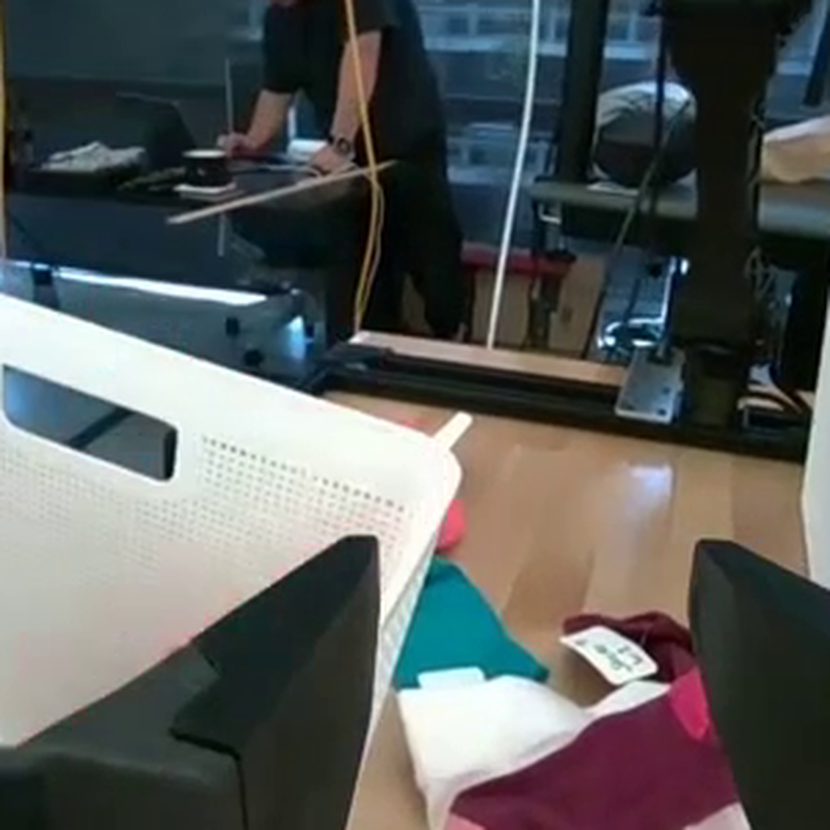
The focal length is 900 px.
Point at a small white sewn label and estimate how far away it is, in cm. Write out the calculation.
Pixel: (599, 643)
Opposite edges: (584, 630), (641, 679)
Span in pixels = sqrt((641 - 584)^2 + (679 - 630)^2) = 75 px
Real span ≈ 4.3 cm
Depth = focal length * real span / span in pixels = 900 * 4.3 / 75 = 51.6 cm
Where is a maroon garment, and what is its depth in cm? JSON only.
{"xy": [654, 630], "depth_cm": 51.0}
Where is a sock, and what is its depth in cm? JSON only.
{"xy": [555, 825], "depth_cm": 37.0}
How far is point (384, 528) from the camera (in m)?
0.306
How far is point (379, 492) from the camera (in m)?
0.303
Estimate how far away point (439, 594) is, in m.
0.569
